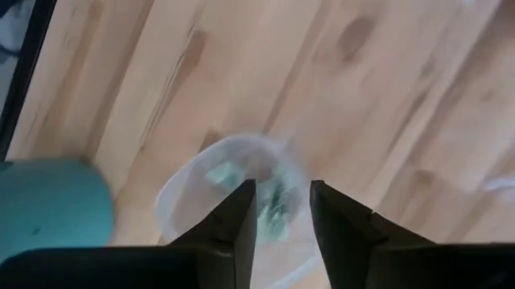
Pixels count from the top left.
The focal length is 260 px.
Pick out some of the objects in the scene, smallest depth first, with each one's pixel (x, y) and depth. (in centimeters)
teal container: [47, 203]; 17.2 cm
translucent plastic cup: [286, 251]; 19.1 cm

